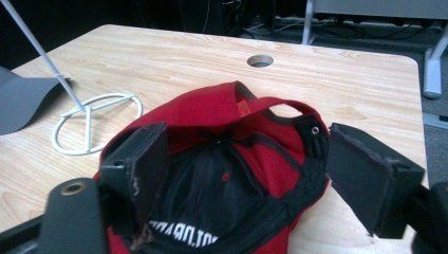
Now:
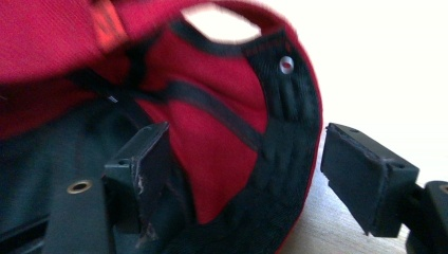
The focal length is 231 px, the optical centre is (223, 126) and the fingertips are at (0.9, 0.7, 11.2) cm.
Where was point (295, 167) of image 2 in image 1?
[319, 178]
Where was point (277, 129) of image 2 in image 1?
[310, 162]
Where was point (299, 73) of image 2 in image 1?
[322, 134]
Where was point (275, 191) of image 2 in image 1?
[308, 189]
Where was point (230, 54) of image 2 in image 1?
[286, 123]
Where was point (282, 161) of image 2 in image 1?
[313, 176]
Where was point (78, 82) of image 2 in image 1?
[199, 132]
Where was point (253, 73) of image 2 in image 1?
[297, 133]
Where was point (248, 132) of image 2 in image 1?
[295, 163]
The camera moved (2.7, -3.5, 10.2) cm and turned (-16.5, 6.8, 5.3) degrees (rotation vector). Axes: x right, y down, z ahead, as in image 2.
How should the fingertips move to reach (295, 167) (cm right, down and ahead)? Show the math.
Same point in image 1: (319, 178)
Lens distortion: small
Without the rotation = (319, 178) rotated by (16.5, -6.8, -5.3) degrees = (288, 103)
Parallax in y = 103 - 167 = -64 px
Pixels from centre = 103 - 126 = -23 px
Depth = (focal length * move down - pixels from centre * move ahead) / parallax = (231 * (-3.5) - (-23) * 10.2) / (-64) = (-808.5 - (-234.6)) / (-64) = -573.9 / (-64) = 9.0 cm
Right of the camera = (x - centre x) * depth / focal length = (295 - 223) * 9.0 / 231 = 2.8 cm
Down from the camera = (y - centre y) * depth / focal length = (167 - 126) * 9.0 / 231 = 1.6 cm
Offset = (right, down, depth) - fingertips = (2.8, 1.6, 9.0) - (0.9, 0.7, 11.2) = (1.9, 0.9, -2.2) cm
Would the fingertips close on that exact spot? yes
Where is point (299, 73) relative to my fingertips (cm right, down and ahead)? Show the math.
Same point in image 1: (322, 134)
Lens distortion: small, but the parallax is too slight for a reliable depth
Estimated depth ≈ 9.9 cm
Right of the camera = (x - centre x) * depth / focal length = (299 - 223) * 9.9 / 231 = 3.3 cm
Down from the camera = (y - centre y) * depth / focal length = (73 - 126) * 9.9 / 231 = -2.3 cm
Offset = (right, down, depth) - fingertips = (3.3, -2.3, 9.9) - (0.9, 0.7, 11.2) = (2.4, -3.0, -1.3) cm
Would the fingertips close on that exact spot? no
